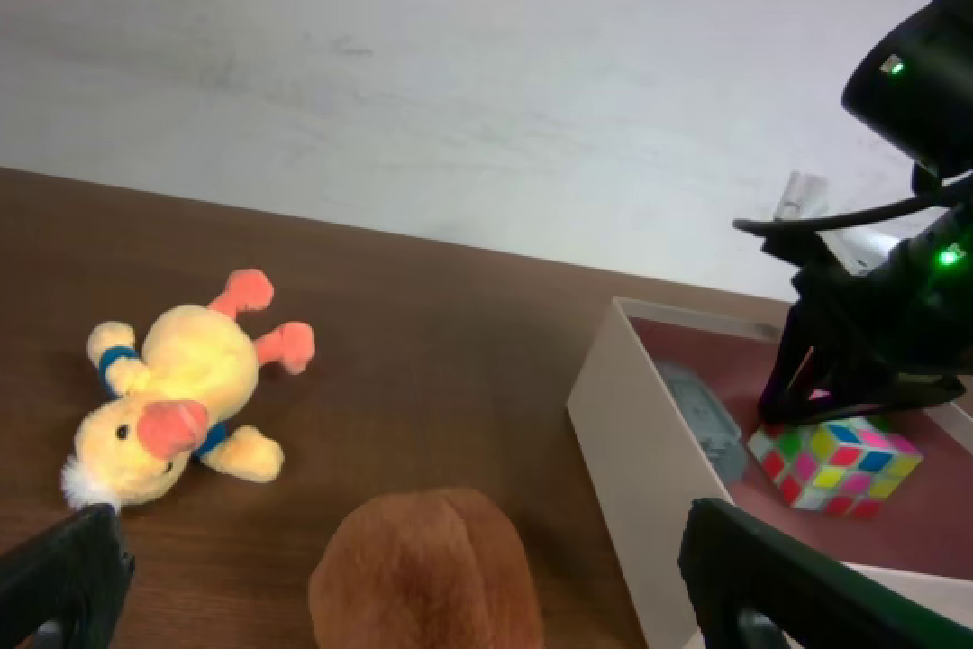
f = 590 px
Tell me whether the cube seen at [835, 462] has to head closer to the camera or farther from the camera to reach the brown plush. closer
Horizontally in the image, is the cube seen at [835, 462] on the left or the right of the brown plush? right
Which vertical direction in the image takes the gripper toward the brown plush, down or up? down
